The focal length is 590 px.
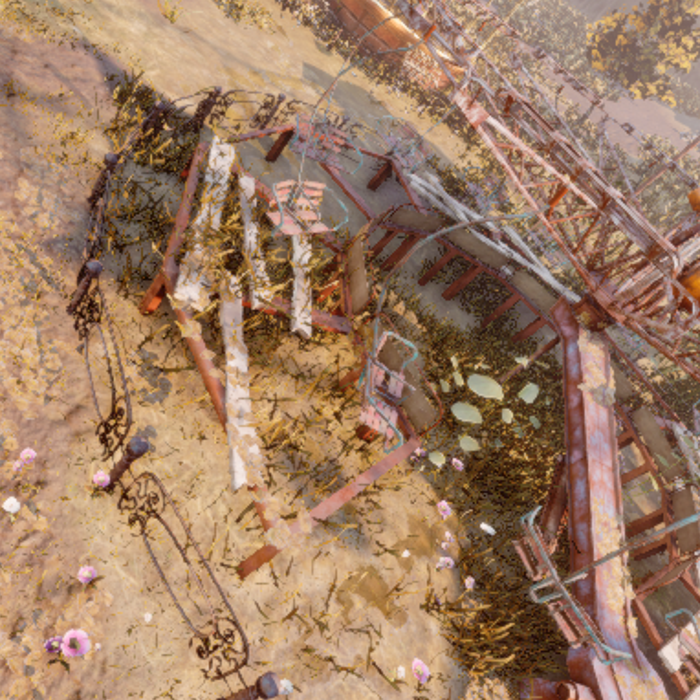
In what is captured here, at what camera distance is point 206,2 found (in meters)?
15.0

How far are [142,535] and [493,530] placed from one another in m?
4.54

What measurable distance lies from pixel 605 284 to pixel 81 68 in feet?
28.2

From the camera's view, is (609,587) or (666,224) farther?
(666,224)

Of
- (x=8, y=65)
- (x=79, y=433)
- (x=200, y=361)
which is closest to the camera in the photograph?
(x=79, y=433)

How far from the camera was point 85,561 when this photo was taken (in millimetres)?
4403

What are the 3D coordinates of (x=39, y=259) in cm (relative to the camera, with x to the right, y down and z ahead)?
(-337, -98, 588)

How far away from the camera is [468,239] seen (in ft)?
39.7

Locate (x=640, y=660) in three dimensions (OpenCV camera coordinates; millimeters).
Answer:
(3132, 3439, 7110)

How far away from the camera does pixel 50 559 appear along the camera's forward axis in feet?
13.9

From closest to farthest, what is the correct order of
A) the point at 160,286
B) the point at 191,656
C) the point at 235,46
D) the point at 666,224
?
the point at 191,656 < the point at 160,286 < the point at 235,46 < the point at 666,224

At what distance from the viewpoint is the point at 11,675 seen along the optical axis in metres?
3.64

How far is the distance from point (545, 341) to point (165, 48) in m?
10.6

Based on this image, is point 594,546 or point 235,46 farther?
point 235,46

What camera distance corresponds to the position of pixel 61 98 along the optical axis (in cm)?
802

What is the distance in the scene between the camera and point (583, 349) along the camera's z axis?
29.0ft

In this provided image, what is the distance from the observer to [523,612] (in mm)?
7232

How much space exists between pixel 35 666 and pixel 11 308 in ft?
10.6

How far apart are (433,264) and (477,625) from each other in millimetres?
8229

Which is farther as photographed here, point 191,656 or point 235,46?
point 235,46

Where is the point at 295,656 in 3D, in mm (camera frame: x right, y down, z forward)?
(-511, 2695, 5170)

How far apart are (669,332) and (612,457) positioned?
14.8 ft

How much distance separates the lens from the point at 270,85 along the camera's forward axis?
559 inches
